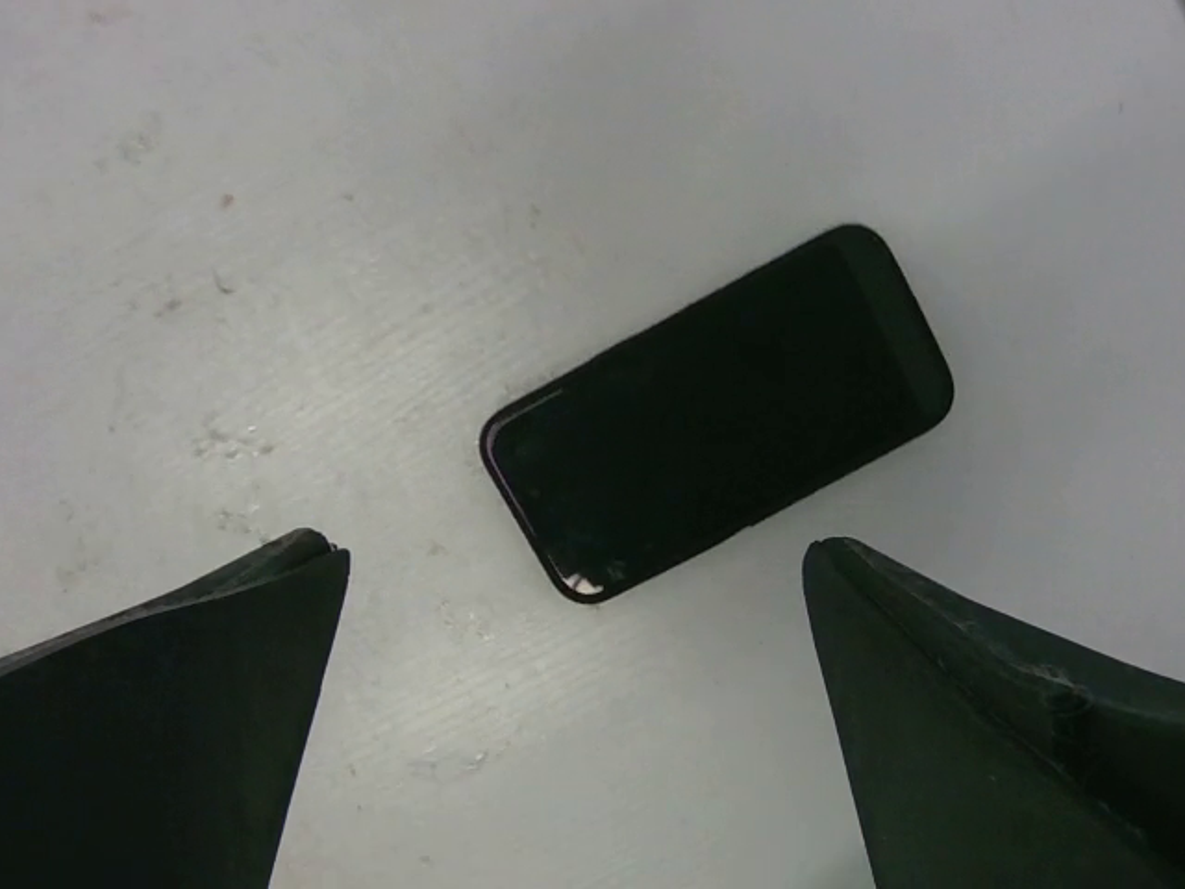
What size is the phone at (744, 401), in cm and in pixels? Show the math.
Actual size ≈ 15.1 cm
Opposite edges: (519, 523), (918, 308)
Size in the image = sqrt((918 - 519)^2 + (523 - 308)^2) = 453 px
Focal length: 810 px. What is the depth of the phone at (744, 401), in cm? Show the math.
Depth = focal length * actual size / size in the image = 810 * 15.1 / 453 = 27.0 cm
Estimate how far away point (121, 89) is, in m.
0.27
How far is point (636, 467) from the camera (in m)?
0.27
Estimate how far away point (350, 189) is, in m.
0.28
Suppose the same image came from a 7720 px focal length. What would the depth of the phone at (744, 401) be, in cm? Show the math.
Depth = focal length * actual size / size in the image = 7720 * 15.1 / 453 = 257.3 cm
